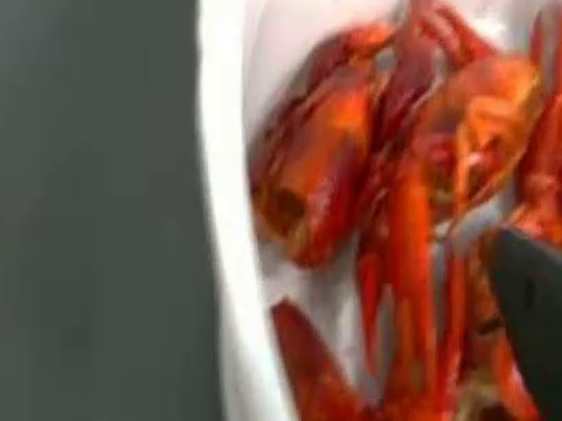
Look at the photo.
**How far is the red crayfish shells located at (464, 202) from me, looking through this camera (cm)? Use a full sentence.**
The red crayfish shells located at (464, 202) lies at roughly 18.9 centimeters from the camera.

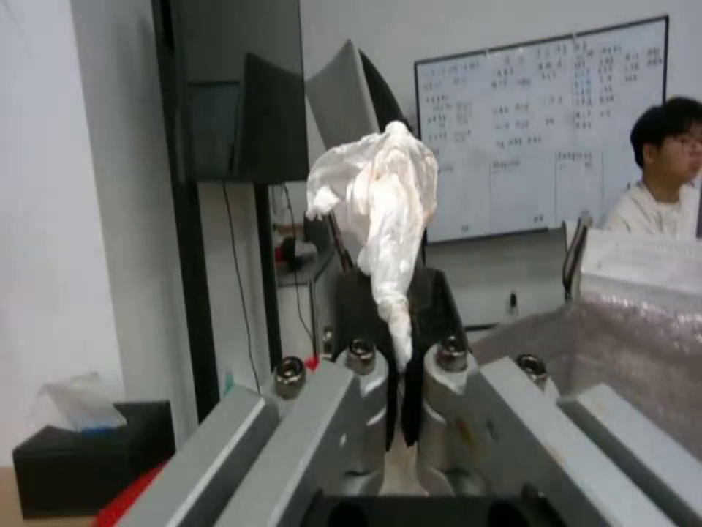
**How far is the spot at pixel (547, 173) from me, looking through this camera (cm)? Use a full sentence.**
The spot at pixel (547, 173) lies at roughly 250.0 centimeters from the camera.

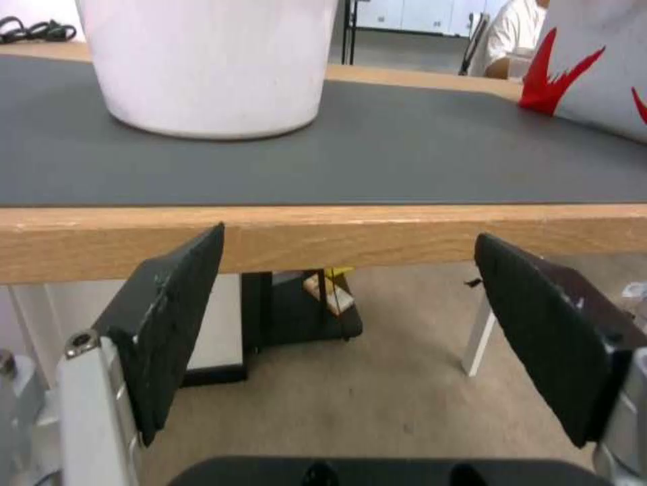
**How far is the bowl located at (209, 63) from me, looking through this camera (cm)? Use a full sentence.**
The bowl located at (209, 63) lies at roughly 23.5 centimeters from the camera.

